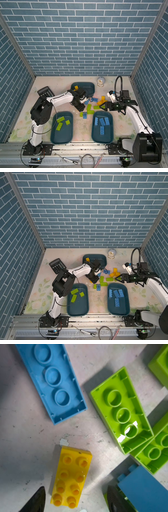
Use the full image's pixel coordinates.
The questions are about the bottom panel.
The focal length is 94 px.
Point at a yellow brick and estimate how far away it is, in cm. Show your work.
Position in the image: (71, 474)
Endpoints: (56, 473), (84, 482)
Apparent size = √((84 - 56)² + (482 - 473)²) = 29 px
Physical size ≈ 3.0 cm
Depth = focal length × physical size / apparent size = 94 × 3.0 / 29 = 9.7 cm
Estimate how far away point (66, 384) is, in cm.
7.8
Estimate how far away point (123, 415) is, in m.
0.087
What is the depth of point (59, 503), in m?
0.100
